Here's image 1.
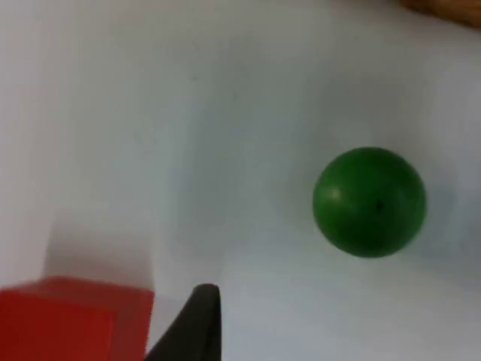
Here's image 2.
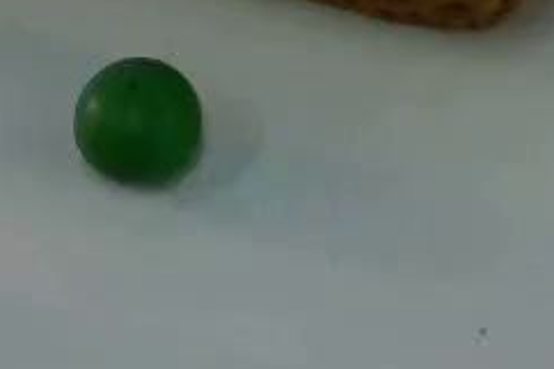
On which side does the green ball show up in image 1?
Right
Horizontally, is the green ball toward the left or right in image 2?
Left
